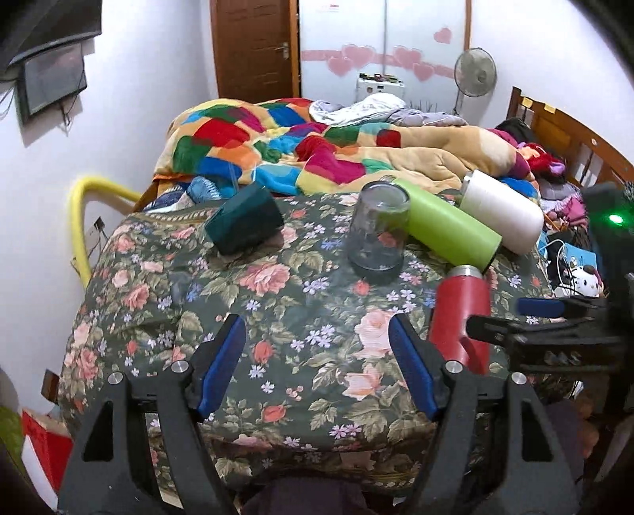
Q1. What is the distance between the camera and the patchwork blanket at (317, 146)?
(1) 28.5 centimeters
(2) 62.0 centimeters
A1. 2

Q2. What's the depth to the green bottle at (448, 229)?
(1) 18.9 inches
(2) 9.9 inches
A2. 2

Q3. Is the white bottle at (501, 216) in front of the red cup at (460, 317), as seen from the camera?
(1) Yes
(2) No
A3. 2

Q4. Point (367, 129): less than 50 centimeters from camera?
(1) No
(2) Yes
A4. 1

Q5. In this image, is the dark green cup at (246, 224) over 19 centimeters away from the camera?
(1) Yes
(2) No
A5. 1

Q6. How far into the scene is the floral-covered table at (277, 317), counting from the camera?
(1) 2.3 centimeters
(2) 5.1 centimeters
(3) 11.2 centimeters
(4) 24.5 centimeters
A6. 4

